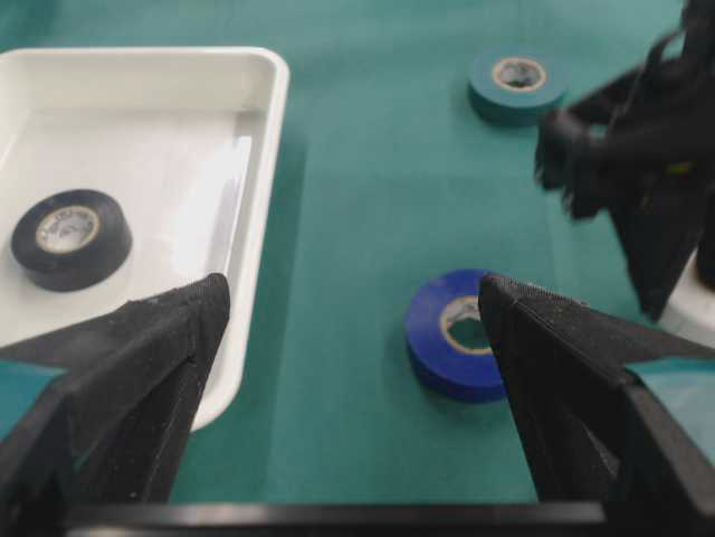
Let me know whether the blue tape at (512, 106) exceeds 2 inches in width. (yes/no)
yes
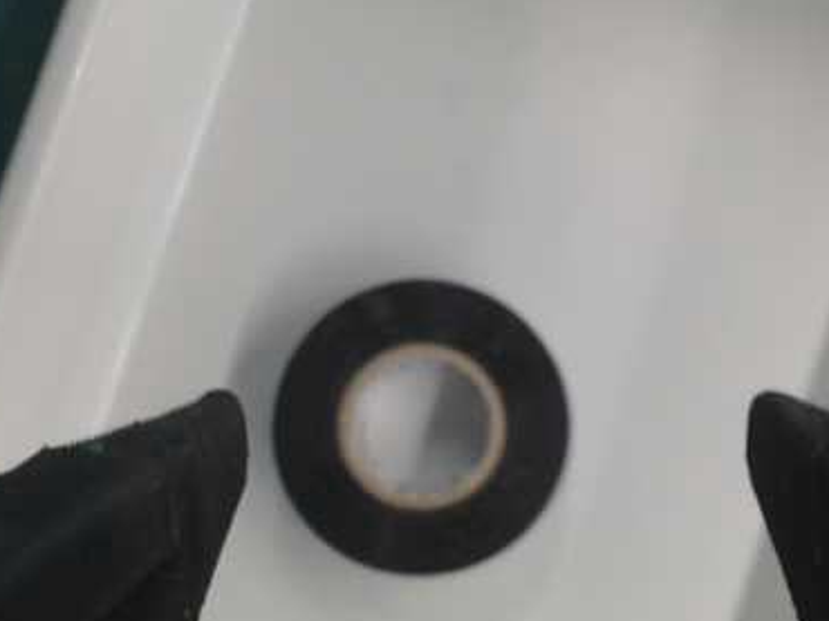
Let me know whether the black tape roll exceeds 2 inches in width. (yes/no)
yes
